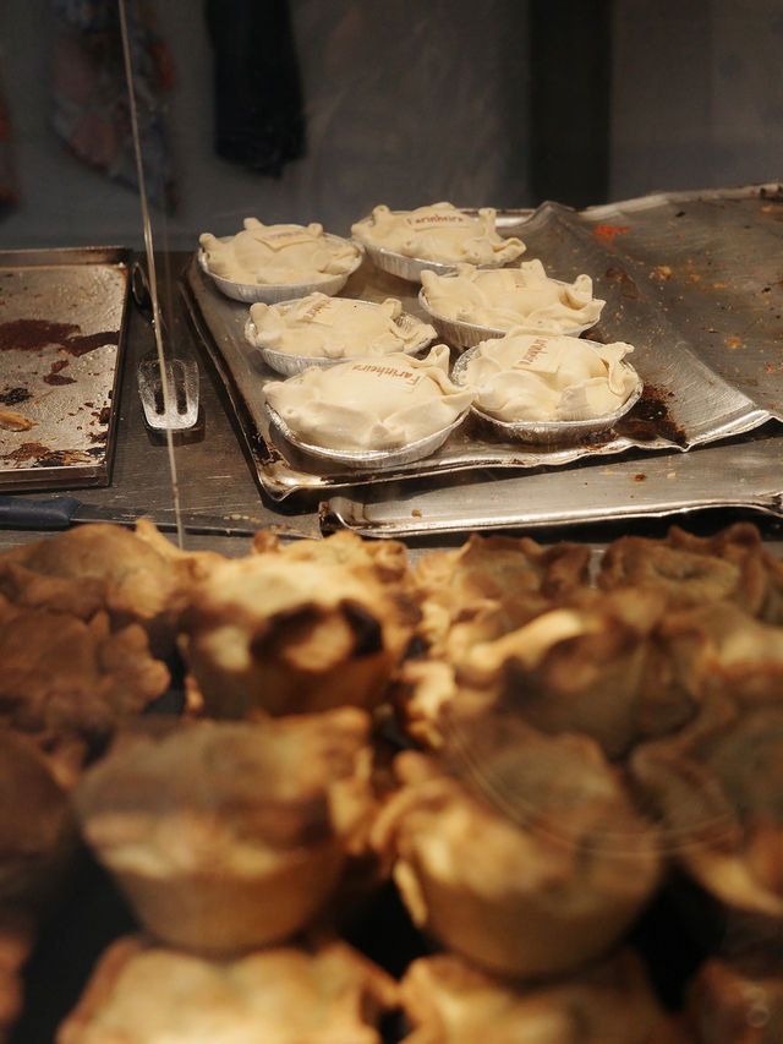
- What's the range from the camera to the foil pie dish at pixel <368, 454>?
[A] 0.195m
[B] 1.793m
[C] 0.408m
[D] 0.856m
- D
- Which of these two is further from the camera: the metal tongs, the golden brown pastry at pixel <231, 823>?
[A] the golden brown pastry
[B] the metal tongs
- B
- How wide is the metal tongs where the fingers would close on it?
[A] 0.061m
[B] 0.041m
[C] 0.092m
- B
- In this image, is the golden brown pastry at pixel <231, 823> narrower than 0.22m?
[A] No
[B] Yes
- B
